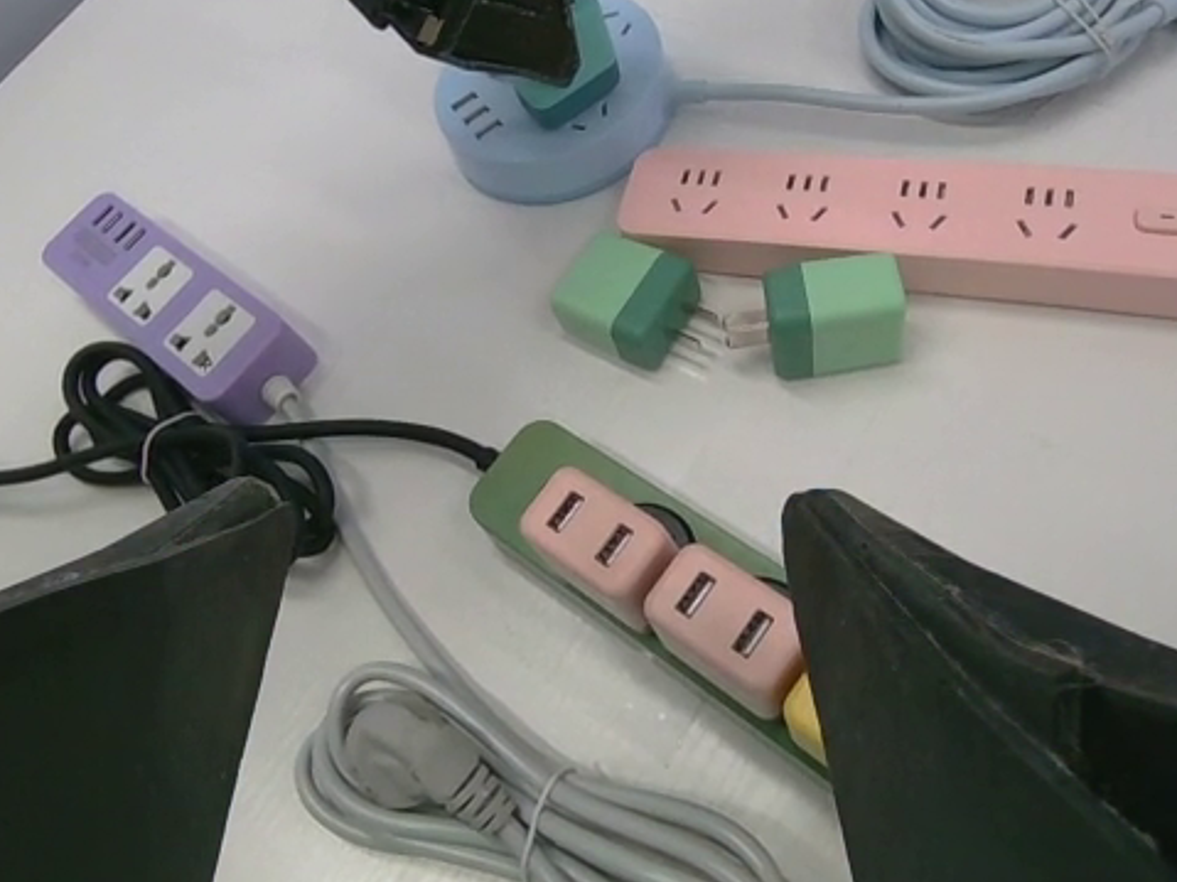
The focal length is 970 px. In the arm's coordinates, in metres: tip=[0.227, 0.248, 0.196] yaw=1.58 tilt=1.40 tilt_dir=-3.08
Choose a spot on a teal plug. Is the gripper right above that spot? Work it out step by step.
Teal plug: at (630, 296)
Where the gripper would land: (710, 731)
Error right in the picture: about -0.015 m
Error up in the picture: about 0.154 m
Picture right, in the arm's axes = (cos(yaw), sin(yaw)) = (cos(1.58), sin(1.58)) = (-0.009, 1.000)
Picture up, in the arm's axes = (-sin(yaw), cos(yaw)) = (-1.000, -0.009)
Move = error right * picture right + error up * picture up = -0.015 * (-0.009, 1.000) + 0.154 * (-1.000, -0.009) = (-0.154, -0.016) m
New position = tip + move = (0.227, 0.248) + (-0.154, -0.016) = (0.073, 0.232) m
Distance to move = sqrt((-0.154)^2 + (-0.016)^2) = 0.155 m
Lined up (within 0.02 m)? 0.155 >= 0.02, so no
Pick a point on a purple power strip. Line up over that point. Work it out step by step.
Purple power strip: at (207, 332)
Where the gripper would land: (710, 731)
Error right in the picture: about -0.198 m
Error up in the picture: about 0.168 m
Picture right, in the arm's axes = (cos(yaw), sin(yaw)) = (cos(1.58), sin(1.58)) = (-0.009, 1.000)
Picture up, in the arm's axes = (-sin(yaw), cos(yaw)) = (-1.000, -0.009)
Move = error right * picture right + error up * picture up = -0.198 * (-0.009, 1.000) + 0.168 * (-1.000, -0.009) = (-0.166, -0.200) m
New position = tip + move = (0.227, 0.248) + (-0.166, -0.200) = (0.061, 0.048) m
Distance to move = sqrt((-0.166)^2 + (-0.200)^2) = 0.260 m
Lined up to begin with (within 0.02 m)? 0.260 >= 0.02, so no
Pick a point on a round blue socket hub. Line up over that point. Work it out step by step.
Round blue socket hub: at (519, 160)
Where the gripper would land: (710, 731)
Error right in the picture: about -0.059 m
Error up in the picture: about 0.231 m
Picture right, in the arm's axes = (cos(yaw), sin(yaw)) = (cos(1.58), sin(1.58)) = (-0.009, 1.000)
Picture up, in the arm's axes = (-sin(yaw), cos(yaw)) = (-1.000, -0.009)
Move = error right * picture right + error up * picture up = -0.059 * (-0.009, 1.000) + 0.231 * (-1.000, -0.009) = (-0.230, -0.061) m
New position = tip + move = (0.227, 0.248) + (-0.230, -0.061) = (-0.003, 0.187) m
Distance to move = sqrt((-0.230)^2 + (-0.061)^2) = 0.238 m
Lined up to begin with (within 0.02 m)? 0.238 >= 0.02, so no
